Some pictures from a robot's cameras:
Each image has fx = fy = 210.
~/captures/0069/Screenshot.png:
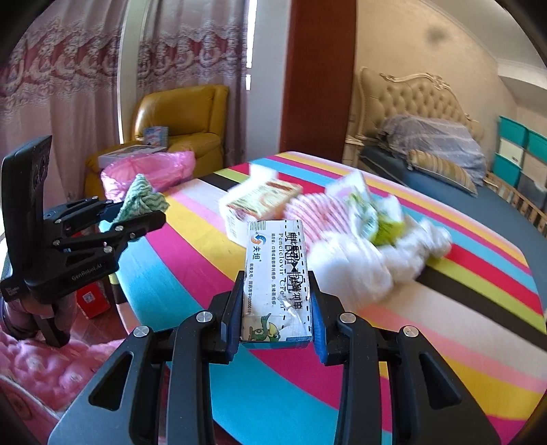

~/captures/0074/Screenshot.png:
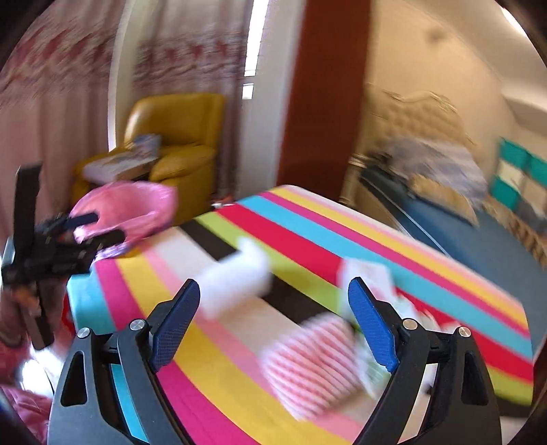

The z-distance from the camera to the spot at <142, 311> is 20.6 cm.
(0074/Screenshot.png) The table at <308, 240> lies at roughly 38.0 cm from the camera.
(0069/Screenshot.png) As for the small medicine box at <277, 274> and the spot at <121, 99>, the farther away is the spot at <121, 99>.
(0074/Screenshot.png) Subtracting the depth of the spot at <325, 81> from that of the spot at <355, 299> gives -46.0 cm.
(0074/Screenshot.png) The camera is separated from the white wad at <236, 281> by 22.6 cm.
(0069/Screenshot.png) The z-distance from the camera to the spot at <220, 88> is 139.5 cm.
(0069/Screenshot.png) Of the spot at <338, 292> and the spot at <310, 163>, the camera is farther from the spot at <310, 163>.
